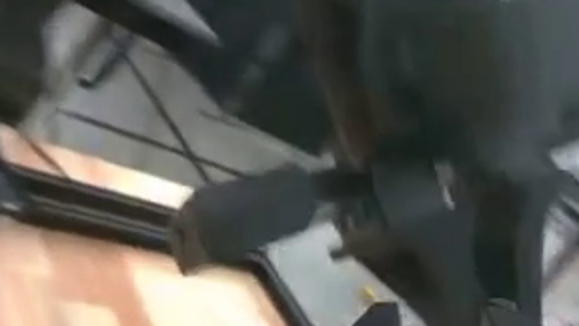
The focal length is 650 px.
Give the depth of the point at (x=389, y=317) relative to the camera.

The point at (x=389, y=317) sits about 95 millimeters away.

how far the point at (x=141, y=281) from the point at (x=489, y=233)

Around 515 millimeters, point to point.

Depth reading at the point at (x=431, y=273)?

The point at (x=431, y=273) sits about 207 millimeters away.

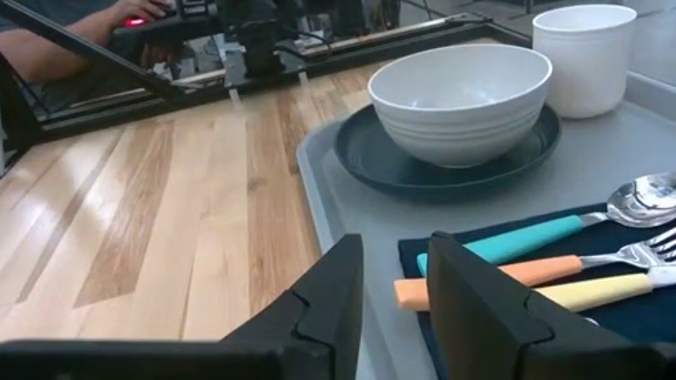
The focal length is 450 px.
Give the depth of the point at (x=227, y=282) relative to the camera.

The point at (x=227, y=282) sits about 331 millimeters away.

how far the point at (x=87, y=376) from the point at (x=441, y=223)

Around 317 millimeters, point to point.

Depth reading at the point at (x=441, y=223)?

The point at (x=441, y=223) sits about 338 millimeters away.

